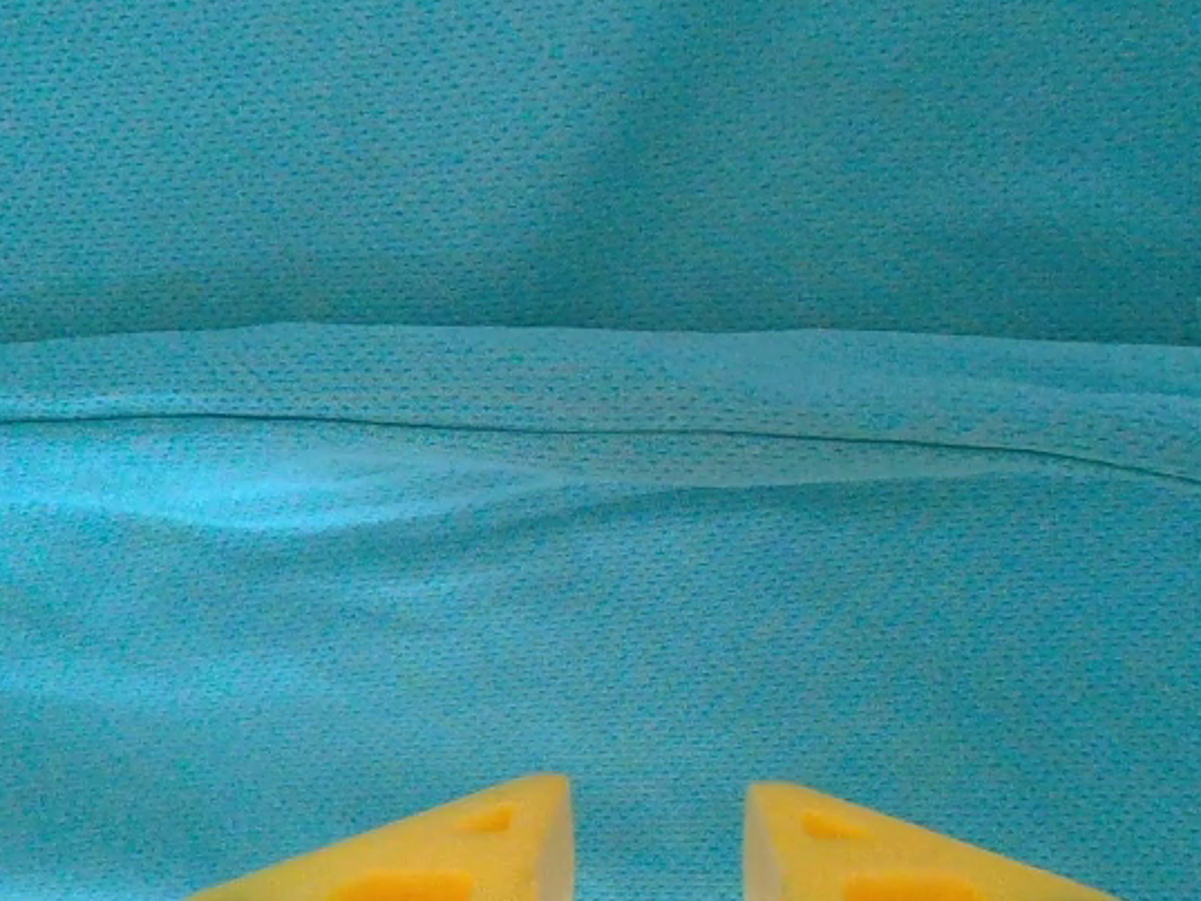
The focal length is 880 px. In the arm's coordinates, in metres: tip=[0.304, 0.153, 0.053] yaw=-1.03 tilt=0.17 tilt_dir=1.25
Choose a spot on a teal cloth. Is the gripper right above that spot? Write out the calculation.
Teal cloth: at (672, 374)
Where the gripper would land: (693, 640)
Gap right in the picture ≈ -0.002 m
Gap up in the picture ≈ 0.042 m
Picture right, in the arm's axes = (cos(yaw), sin(yaw)) = (cos(-1.03), sin(-1.03)) = (0.515, -0.857)
Picture up, in the arm's axes = (-sin(yaw), cos(yaw)) = (0.857, 0.515)
Move = gap right × picture right + gap up × picture up = -0.002 × (0.515, -0.857) + 0.042 × (0.857, 0.515) = (0.035, 0.023) m
Target = tip + move = (0.304, 0.153) + (0.035, 0.023) = (0.339, 0.176) m
Length of the move = √(0.035² + 0.023²) = 0.042 m
Lined up (within 0.02 m)? 0.042 ≥ 0.02, so no
